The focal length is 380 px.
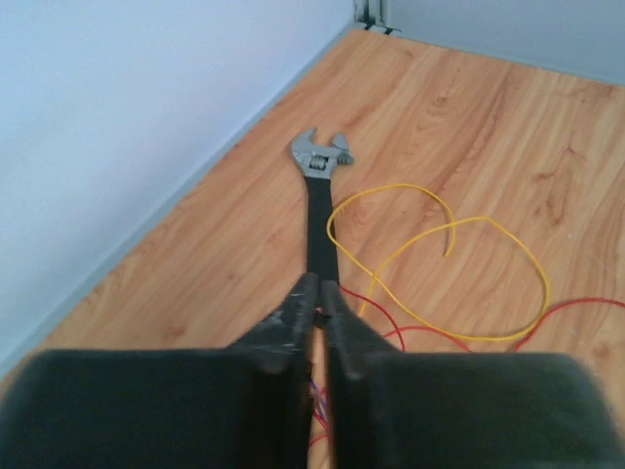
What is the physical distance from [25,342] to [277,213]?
0.222 meters

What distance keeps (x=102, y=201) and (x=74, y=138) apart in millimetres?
58

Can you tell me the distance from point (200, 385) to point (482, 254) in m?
0.275

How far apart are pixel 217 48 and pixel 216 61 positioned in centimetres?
1.1

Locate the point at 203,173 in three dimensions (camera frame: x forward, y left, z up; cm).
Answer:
(37.8, 11.4, 6.4)

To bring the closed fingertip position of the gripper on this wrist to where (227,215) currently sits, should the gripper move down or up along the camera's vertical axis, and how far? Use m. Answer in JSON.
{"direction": "up", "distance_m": 0.038}

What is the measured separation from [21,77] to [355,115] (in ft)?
0.869

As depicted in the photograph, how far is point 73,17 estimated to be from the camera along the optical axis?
24.5 centimetres

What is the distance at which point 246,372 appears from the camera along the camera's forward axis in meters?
0.034

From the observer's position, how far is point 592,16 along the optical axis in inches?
15.26

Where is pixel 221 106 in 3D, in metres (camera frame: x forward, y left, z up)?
(0.383, 0.098, 0.133)

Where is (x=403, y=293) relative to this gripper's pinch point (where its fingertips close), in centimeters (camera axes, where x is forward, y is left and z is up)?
(11.8, -6.1, -2.0)

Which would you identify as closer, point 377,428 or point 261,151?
point 377,428

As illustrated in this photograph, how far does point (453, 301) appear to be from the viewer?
0.851ft

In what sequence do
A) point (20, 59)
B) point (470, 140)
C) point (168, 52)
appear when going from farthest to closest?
point (470, 140) > point (168, 52) > point (20, 59)

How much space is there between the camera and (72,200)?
0.295 metres

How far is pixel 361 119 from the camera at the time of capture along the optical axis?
0.373 m

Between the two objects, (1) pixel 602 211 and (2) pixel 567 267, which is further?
(1) pixel 602 211

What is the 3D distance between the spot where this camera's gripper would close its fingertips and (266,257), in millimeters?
156

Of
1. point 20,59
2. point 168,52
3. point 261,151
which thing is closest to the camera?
point 20,59

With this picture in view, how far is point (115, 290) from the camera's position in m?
0.302

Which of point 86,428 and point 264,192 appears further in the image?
point 264,192

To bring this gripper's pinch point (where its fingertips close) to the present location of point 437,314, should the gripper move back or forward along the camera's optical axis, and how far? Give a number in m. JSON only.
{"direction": "forward", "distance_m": 0.107}

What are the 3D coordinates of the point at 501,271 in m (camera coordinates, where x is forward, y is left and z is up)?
(0.267, -0.129, -0.023)

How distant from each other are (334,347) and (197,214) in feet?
0.915

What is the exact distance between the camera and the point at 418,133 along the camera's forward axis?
353 millimetres

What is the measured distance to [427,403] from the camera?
0.104 ft
